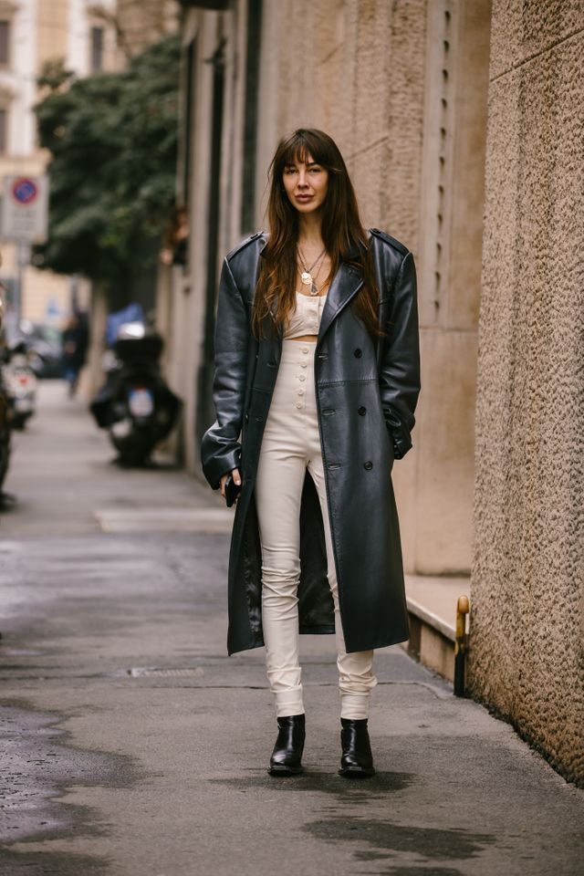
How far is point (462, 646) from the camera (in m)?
6.22
